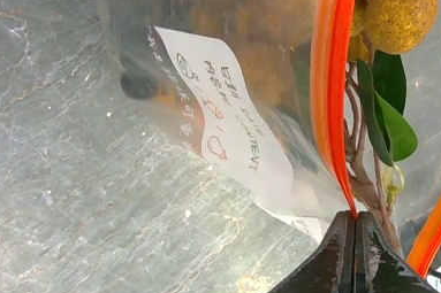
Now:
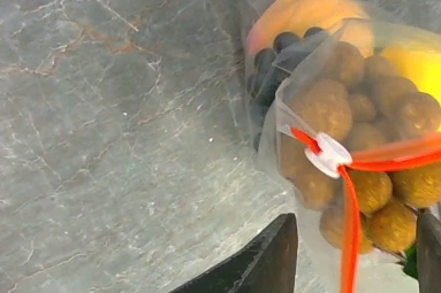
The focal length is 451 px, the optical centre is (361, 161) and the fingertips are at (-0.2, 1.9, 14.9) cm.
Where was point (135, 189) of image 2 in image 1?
[23, 177]
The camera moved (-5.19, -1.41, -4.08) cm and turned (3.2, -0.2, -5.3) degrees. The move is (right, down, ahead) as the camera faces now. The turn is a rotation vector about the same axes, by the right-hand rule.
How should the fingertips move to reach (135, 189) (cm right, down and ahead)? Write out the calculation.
Same point in image 1: (23, 177)
Lens distortion: small
Without the rotation = (23, 177) rotated by (-3.2, 0.2, 5.3) degrees = (24, 171)
Shift in x = 24 - 135 = -111 px
Pixels from centre = 24 - 361 = -337 px
Depth = (focal length * move right - pixels from centre * move ahead) / shift = (451 * (-5.19) - (-337) * (-4.08)) / (-111) = (-2340.69 - 1374.96) / (-111) = -3715.65 / (-111) = 33.5 cm
Right of the camera ~ -17.0 cm
Down from the camera ~ 2.1 cm
Offset = (right, down, depth) - fingertips = (-17.0, 2.1, 33.5) - (-0.2, 1.9, 14.9) = (-16.8, 0.2, 18.6) cm
Is that point where the fingertips would close? no
